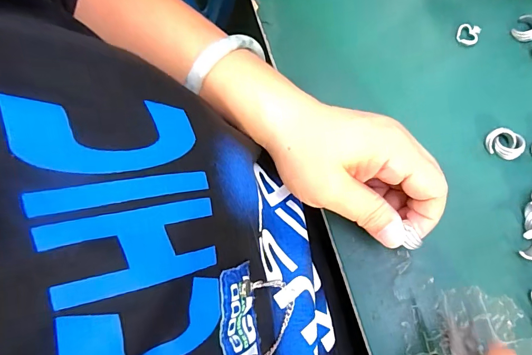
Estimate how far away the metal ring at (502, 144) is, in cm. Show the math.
Edges: (484, 144), (526, 144)
True size ≈ 2.9 cm
Size in pixels = 526 - 484 = 42 px
Focal length ≈ 380 px
Distance from the camera = focal length · true size / size in pixels = 380 · 2.9 / 42 = 26.2 cm
